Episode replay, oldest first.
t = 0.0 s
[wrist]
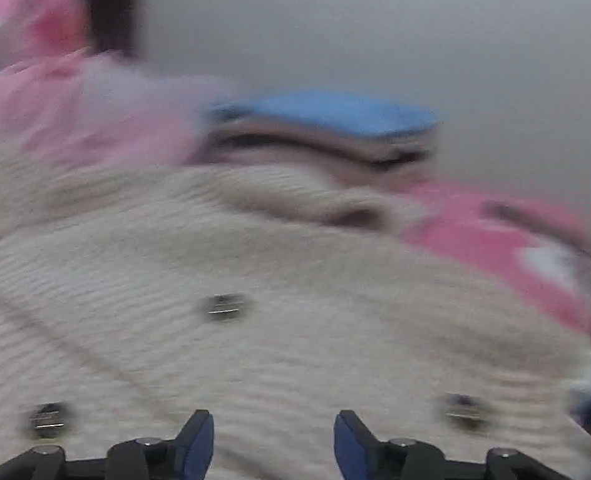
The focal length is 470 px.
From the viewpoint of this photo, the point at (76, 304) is 315mm away.
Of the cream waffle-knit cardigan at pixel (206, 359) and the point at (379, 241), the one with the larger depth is the point at (379, 241).
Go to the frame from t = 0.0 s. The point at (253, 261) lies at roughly 382mm from the camera.
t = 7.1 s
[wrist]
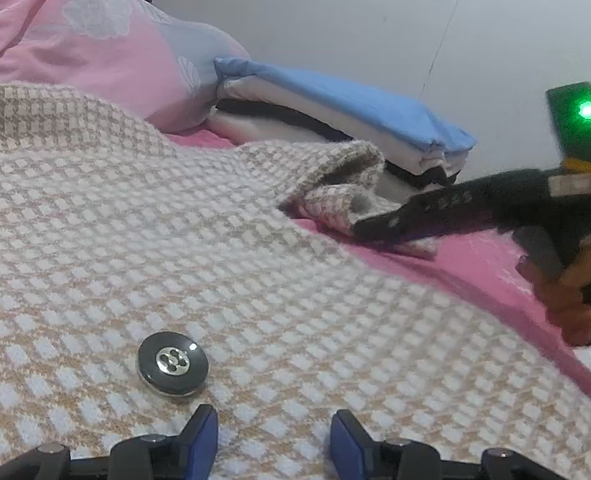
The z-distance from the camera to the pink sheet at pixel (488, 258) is 480mm.
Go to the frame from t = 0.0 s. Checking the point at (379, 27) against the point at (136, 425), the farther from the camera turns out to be the point at (379, 27).
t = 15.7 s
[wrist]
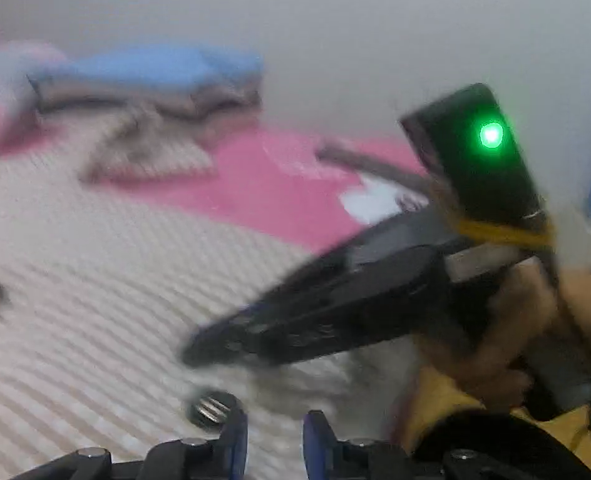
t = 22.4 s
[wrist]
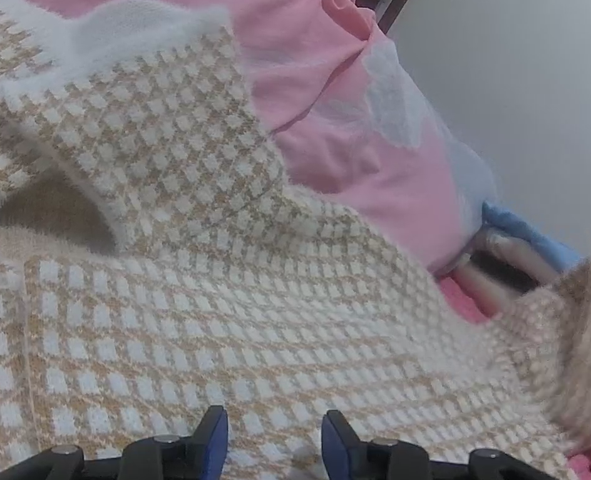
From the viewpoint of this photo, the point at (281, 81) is 299mm away.
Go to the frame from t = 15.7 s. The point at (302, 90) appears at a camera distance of 1451mm.
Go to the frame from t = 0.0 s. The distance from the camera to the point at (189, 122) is 674mm.
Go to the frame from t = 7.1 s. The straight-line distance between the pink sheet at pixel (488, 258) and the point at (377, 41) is 1075mm.
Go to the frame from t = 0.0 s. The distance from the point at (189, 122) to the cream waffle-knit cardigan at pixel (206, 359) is 486mm.
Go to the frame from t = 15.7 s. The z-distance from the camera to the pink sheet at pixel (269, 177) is 514mm.
